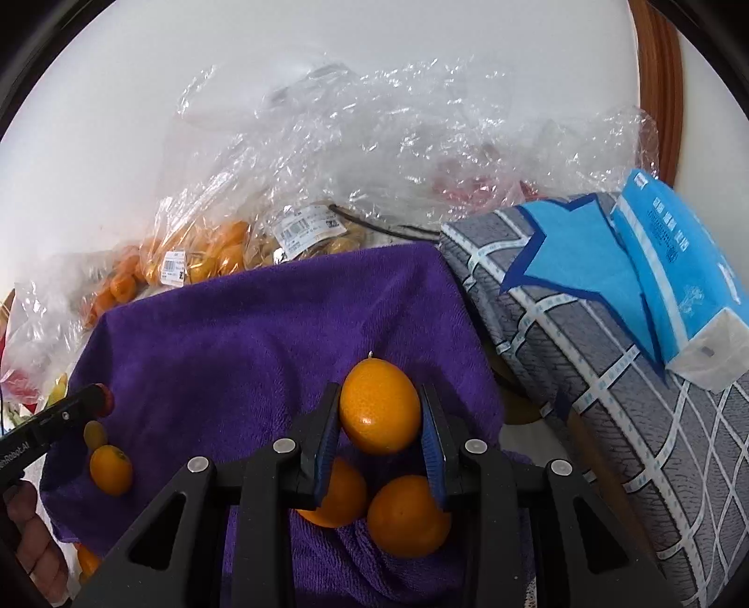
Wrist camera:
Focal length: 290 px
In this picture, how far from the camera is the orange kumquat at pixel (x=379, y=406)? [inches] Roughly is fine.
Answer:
It's about 4 inches away.
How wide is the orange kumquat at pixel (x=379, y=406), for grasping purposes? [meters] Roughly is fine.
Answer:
Close to 0.03 meters.
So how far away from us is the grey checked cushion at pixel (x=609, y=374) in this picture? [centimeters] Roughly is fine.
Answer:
Maybe 9 centimeters.
